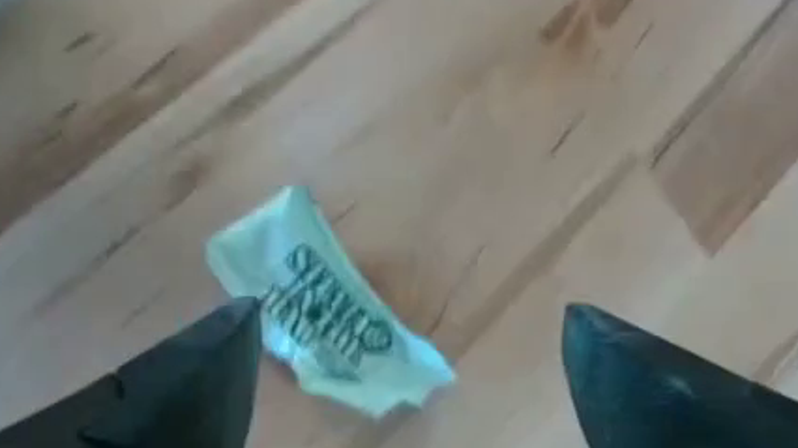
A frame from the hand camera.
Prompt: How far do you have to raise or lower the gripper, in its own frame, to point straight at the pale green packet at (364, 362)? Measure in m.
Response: Move 0.026 m down.

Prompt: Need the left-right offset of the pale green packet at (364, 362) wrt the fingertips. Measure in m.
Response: It comes to 0.011 m to the left.

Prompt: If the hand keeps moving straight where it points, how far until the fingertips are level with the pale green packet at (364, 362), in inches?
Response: Still 1.3 in.

